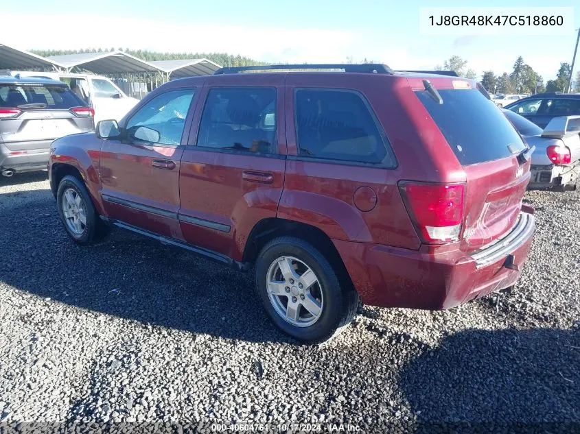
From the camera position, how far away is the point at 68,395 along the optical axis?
2.72 m

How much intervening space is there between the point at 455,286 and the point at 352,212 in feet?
2.42

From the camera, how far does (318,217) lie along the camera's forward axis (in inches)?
115

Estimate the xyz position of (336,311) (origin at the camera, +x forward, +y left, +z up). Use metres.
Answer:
(3.05, -0.31, -0.63)

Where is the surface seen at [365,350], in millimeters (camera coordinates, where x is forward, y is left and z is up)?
(3199, -528, -930)

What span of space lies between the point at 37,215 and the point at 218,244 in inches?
147

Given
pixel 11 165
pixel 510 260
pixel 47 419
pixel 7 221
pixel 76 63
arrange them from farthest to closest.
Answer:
pixel 76 63
pixel 11 165
pixel 7 221
pixel 510 260
pixel 47 419

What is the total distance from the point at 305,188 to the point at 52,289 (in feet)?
8.40

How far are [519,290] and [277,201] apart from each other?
235cm

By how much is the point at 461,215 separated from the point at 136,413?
2163mm

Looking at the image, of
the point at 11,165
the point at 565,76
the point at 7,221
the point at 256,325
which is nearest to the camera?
the point at 256,325

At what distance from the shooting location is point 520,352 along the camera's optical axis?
10.2ft

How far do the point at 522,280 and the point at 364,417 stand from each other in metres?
2.37

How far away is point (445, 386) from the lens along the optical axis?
281 cm

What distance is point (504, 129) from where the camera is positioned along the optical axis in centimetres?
328

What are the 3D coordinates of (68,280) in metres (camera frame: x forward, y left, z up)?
(4.20, 2.03, -0.59)

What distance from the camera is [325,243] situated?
10.2 feet

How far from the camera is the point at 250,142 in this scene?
3.37 m

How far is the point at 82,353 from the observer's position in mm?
3127

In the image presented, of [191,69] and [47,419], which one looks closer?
[47,419]

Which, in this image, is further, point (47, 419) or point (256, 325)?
point (256, 325)

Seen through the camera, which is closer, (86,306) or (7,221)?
(86,306)

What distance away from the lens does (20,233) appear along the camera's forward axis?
541cm
